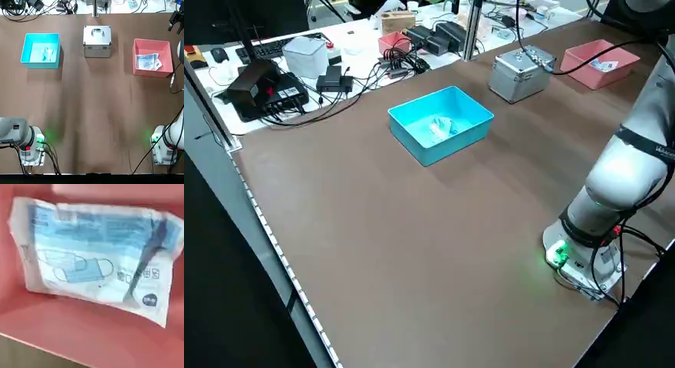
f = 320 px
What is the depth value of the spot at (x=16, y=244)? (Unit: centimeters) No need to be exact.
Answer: Maybe 46 centimetres.
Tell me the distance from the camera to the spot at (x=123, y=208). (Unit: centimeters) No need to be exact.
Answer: It's roughly 37 centimetres from the lens.
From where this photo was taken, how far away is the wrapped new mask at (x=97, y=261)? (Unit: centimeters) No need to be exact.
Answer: Approximately 40 centimetres.
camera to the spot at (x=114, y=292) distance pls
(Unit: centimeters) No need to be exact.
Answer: It's about 42 centimetres away.
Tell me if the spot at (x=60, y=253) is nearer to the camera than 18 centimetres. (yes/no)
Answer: no
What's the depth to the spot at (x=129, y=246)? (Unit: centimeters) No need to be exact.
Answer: Estimated at 38 centimetres.
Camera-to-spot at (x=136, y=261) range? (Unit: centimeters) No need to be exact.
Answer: Close to 38 centimetres.
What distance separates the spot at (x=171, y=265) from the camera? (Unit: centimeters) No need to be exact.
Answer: It's roughly 36 centimetres from the lens.
